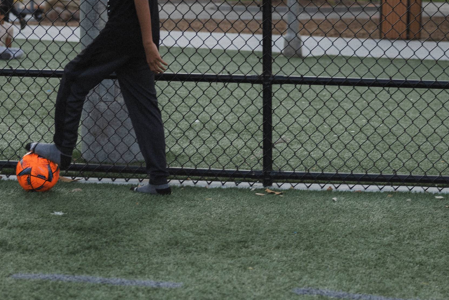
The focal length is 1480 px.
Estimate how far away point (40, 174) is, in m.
9.109
